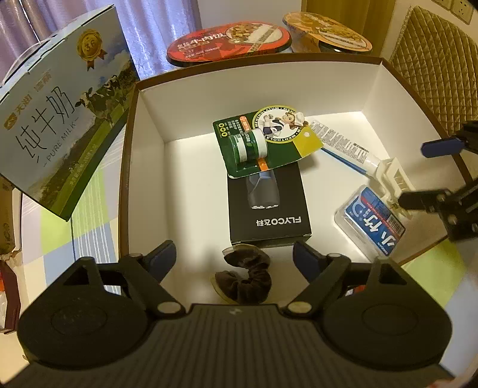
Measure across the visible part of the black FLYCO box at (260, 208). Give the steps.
Actual size ≈ 7.9 cm
Edge pixels: (229, 214), (305, 201)
Apparent size = sqrt((305 - 229)^2 + (214 - 201)^2) = 77 px
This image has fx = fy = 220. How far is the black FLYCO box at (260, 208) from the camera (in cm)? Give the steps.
Depth = focal length * actual size / apparent size = 220 * 7.9 / 77 = 22.6 cm
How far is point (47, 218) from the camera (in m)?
0.276
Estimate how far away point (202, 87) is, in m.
0.250
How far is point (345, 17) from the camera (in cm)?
46.9
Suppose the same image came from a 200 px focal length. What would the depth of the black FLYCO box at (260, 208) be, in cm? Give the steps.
Depth = focal length * actual size / apparent size = 200 * 7.9 / 77 = 20.5 cm
